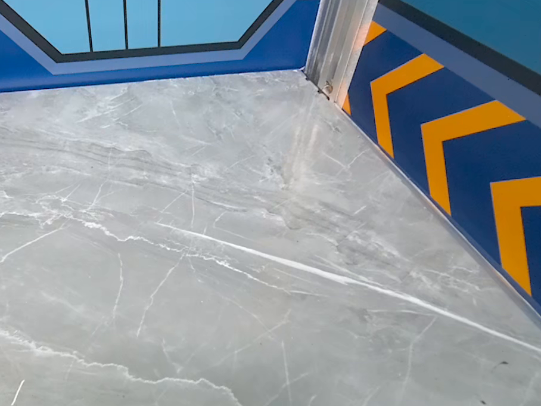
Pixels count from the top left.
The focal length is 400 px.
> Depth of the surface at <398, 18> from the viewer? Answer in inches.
17.2in
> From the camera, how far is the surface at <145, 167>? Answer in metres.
0.301m
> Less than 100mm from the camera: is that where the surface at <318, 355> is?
no
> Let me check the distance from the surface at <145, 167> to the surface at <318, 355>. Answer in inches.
7.0in
